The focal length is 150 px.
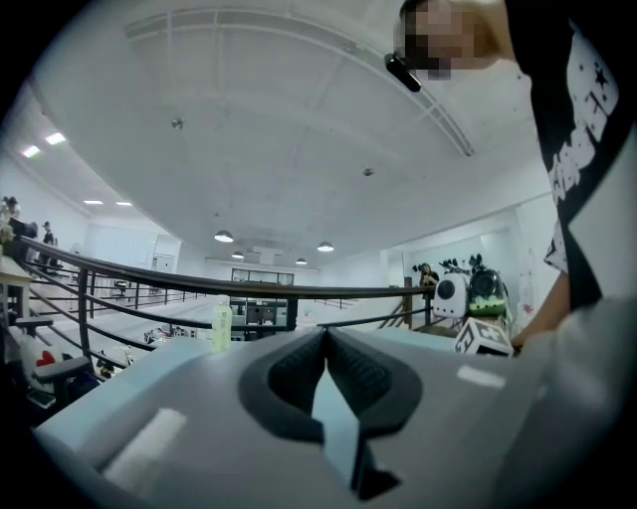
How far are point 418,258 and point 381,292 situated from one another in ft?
16.33

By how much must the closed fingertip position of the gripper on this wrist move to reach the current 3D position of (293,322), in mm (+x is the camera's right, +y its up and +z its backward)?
(-168, -330, -681)

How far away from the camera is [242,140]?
88.50 inches

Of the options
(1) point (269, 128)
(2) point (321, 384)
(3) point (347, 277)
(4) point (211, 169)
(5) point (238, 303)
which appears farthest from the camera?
(5) point (238, 303)

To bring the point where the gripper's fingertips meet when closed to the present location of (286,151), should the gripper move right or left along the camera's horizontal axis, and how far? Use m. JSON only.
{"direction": "left", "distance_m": 0.717}

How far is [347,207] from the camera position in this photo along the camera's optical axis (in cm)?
445.9

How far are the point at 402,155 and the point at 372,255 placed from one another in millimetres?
3187

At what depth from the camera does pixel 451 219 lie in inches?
98.15

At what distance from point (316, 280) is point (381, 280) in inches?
129.23

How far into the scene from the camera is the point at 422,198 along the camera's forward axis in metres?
3.05

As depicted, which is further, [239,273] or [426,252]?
[239,273]

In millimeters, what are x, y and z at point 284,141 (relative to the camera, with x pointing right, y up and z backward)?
(-703, 2112, -2380)

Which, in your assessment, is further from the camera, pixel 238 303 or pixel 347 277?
pixel 238 303

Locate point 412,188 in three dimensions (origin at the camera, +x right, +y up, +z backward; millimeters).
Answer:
(2277, 1663, -3268)

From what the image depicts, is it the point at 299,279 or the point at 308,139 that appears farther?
the point at 299,279

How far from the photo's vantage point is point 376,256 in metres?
4.78

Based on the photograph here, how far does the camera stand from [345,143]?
242.0cm

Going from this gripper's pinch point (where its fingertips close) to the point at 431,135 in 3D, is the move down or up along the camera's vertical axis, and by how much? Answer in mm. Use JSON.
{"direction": "up", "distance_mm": 2221}

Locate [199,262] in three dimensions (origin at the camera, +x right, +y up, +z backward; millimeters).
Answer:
(-5124, -361, -5291)

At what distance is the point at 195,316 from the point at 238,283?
6422 mm

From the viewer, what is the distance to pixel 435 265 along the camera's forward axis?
429.1 centimetres

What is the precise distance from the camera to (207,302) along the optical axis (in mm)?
5857

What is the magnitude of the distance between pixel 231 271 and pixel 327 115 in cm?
666.8

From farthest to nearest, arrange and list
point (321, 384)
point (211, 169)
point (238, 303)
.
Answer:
point (238, 303) → point (211, 169) → point (321, 384)

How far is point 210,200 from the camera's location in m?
3.83

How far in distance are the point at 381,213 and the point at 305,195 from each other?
2.27m

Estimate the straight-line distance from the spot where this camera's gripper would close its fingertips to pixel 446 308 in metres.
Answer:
1.51
